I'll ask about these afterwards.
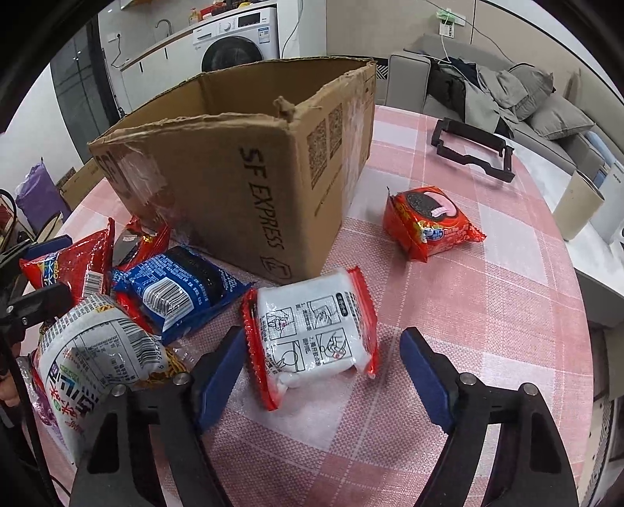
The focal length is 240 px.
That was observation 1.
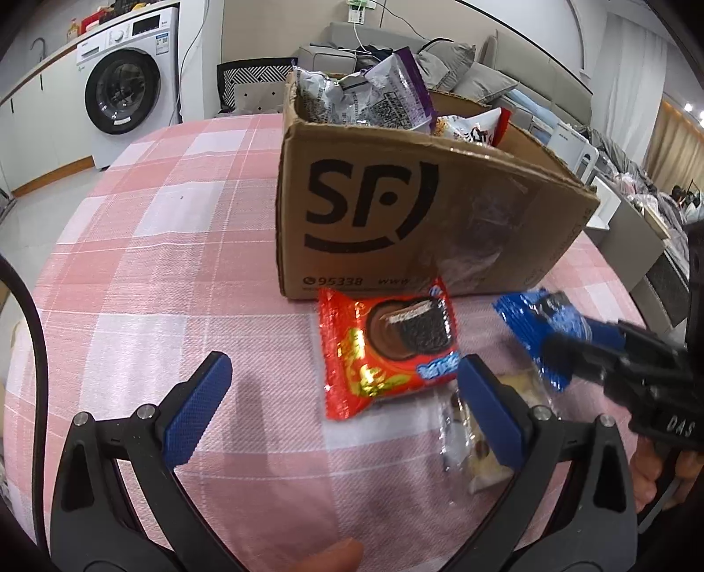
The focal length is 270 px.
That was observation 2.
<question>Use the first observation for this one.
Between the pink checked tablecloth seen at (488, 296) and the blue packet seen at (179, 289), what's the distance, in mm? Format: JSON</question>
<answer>{"estimate_mm": 224}</answer>
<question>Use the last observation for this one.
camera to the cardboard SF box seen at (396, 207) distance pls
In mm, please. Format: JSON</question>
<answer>{"estimate_mm": 135}</answer>
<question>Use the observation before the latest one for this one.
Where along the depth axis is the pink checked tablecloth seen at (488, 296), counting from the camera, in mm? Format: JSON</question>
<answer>{"estimate_mm": 160}</answer>
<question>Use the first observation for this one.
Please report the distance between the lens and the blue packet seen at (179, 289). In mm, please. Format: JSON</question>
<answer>{"estimate_mm": 127}</answer>
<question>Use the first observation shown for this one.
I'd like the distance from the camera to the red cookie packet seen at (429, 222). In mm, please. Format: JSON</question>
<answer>{"estimate_mm": 155}</answer>
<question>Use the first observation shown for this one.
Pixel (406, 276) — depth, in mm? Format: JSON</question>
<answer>{"estimate_mm": 172}</answer>
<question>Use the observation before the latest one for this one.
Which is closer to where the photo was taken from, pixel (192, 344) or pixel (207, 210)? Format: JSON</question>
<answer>{"estimate": "pixel (207, 210)"}</answer>
